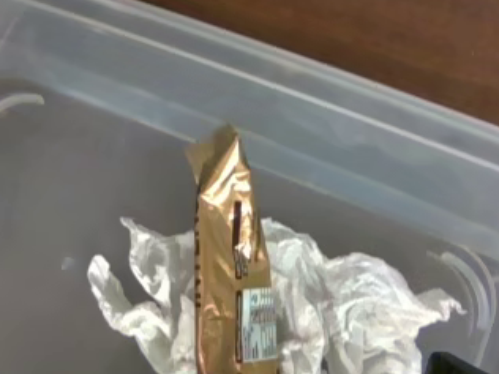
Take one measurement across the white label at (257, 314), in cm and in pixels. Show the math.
True size ~ 2.9 cm
Endpoints: (256, 289), (260, 360)
Apparent size = sqrt((260 - 256)**2 + (360 - 289)**2) = 71 px
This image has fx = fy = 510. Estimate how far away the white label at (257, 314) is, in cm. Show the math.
Depth = focal length * true size / apparent size = 510 * 2.9 / 71 = 20.8 cm
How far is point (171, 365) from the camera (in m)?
0.228
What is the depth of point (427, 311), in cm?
22.3
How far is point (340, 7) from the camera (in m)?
0.283
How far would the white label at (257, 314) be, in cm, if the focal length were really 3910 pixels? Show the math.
Depth = focal length * true size / apparent size = 3910 * 2.9 / 71 = 159.7 cm
